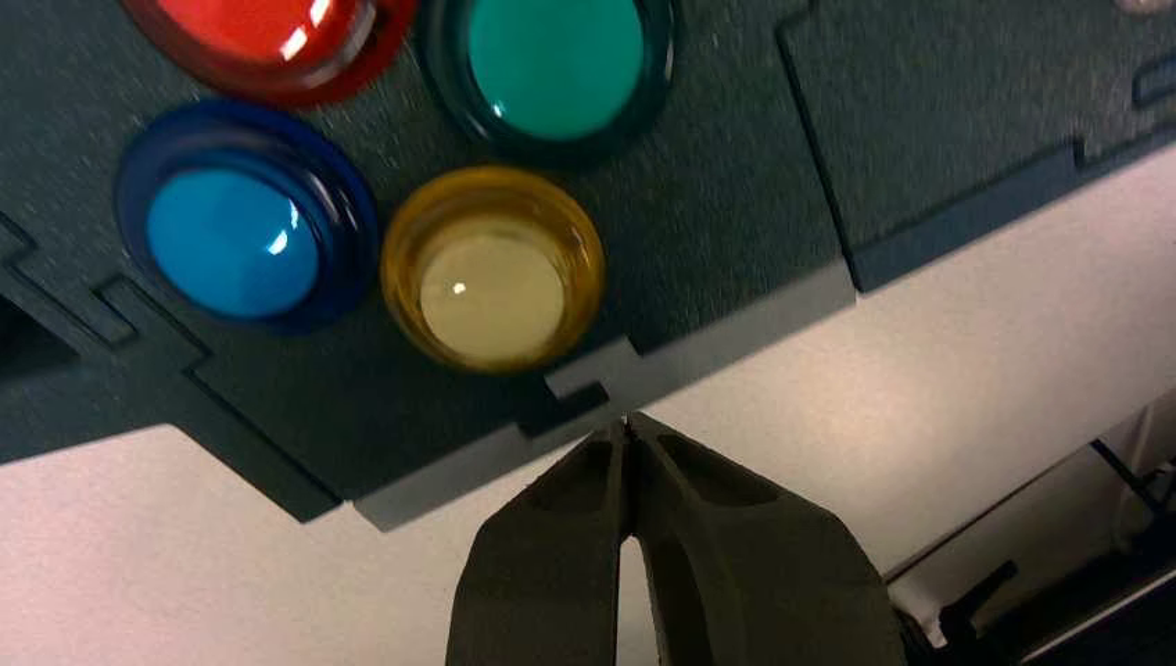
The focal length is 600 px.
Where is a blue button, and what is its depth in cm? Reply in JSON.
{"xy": [233, 242], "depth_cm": 7.7}
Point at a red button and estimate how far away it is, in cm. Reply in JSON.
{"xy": [278, 33], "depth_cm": 6.8}
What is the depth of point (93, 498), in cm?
21.8
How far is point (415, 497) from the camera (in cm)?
11.5
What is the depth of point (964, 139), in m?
0.092
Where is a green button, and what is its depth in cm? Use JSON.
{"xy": [556, 64], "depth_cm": 7.4}
